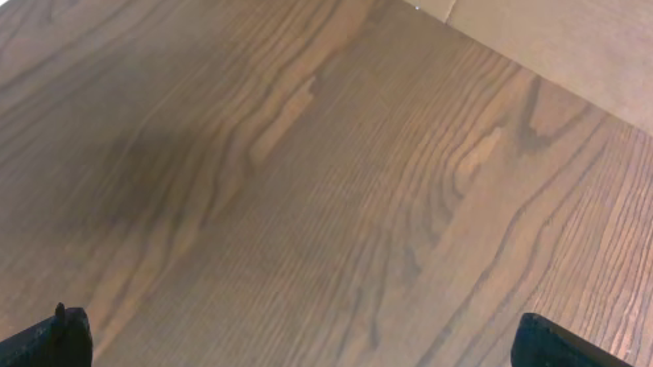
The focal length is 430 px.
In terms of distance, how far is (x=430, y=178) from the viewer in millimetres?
426

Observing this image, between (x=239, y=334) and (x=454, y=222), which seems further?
(x=454, y=222)

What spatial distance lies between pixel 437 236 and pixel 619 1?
0.261m

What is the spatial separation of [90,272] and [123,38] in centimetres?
26.2

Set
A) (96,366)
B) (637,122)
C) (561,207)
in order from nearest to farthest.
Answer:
(96,366)
(561,207)
(637,122)

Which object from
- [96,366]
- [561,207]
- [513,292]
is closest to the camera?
[96,366]

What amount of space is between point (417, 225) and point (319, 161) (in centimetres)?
11.1

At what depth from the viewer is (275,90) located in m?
0.452

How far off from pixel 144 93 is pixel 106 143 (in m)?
0.067

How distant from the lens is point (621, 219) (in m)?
0.428

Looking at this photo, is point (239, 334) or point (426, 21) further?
point (426, 21)

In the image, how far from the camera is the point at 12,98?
0.415 meters

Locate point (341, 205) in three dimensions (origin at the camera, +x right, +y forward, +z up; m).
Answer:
(0.013, 0.405, -0.021)

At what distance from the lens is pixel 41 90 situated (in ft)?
1.402

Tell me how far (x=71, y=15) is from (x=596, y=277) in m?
0.610

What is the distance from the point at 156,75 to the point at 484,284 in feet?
1.268

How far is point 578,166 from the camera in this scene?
0.447m

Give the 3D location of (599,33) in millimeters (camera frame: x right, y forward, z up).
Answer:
(258, 421, 142)

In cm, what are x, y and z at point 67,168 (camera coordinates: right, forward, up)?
(-24.8, 39.5, 1.5)

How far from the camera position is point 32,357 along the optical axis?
0.235 ft

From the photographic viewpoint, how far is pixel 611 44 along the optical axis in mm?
423

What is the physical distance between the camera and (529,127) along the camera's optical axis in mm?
461
